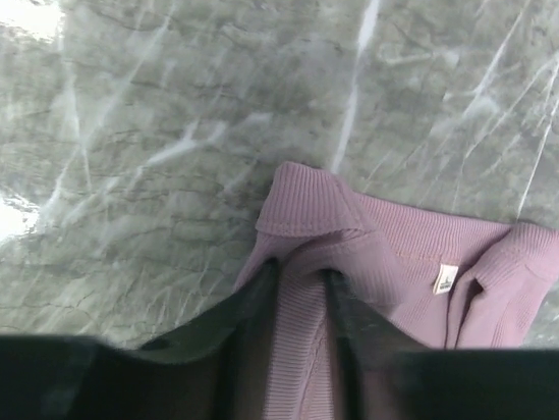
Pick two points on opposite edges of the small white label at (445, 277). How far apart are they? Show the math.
Actual size ≈ 1.4 cm
Opposite edges: (441, 292), (449, 265)
Apparent size = sqrt((449 - 441)^2 + (292 - 265)^2) = 28 px
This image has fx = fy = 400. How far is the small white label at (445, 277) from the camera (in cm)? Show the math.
Distance from the camera = focal length * actual size / apparent size = 400 * 1.4 / 28 = 20.0 cm
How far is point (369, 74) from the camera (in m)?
0.14
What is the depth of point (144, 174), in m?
0.12
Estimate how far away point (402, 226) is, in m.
0.17
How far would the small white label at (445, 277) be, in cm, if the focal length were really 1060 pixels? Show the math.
Distance from the camera = focal length * actual size / apparent size = 1060 * 1.4 / 28 = 53.0 cm
